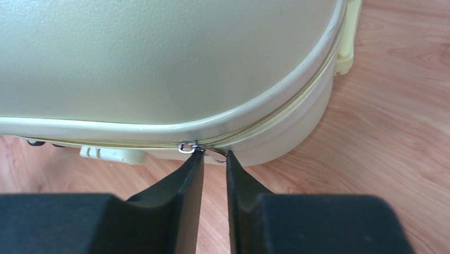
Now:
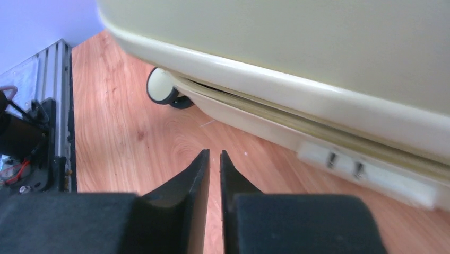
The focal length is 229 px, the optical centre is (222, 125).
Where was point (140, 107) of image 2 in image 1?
[37, 166]
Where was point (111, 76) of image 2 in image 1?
[11, 151]
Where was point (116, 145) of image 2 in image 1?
hidden
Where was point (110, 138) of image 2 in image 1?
hidden
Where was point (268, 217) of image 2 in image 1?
on the gripper
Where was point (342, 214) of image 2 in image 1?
on the gripper
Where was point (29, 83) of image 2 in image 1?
out of view
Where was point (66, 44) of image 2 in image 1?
out of view
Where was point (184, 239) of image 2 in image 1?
on the gripper
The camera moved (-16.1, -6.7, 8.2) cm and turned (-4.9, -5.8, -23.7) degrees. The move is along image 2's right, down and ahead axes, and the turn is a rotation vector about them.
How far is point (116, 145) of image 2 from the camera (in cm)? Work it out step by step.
In image 1: hidden, so can't triangulate
Estimated depth ≈ 34.2 cm
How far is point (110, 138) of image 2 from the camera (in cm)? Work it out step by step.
In image 1: hidden, so can't triangulate
Estimated depth ≈ 35.2 cm
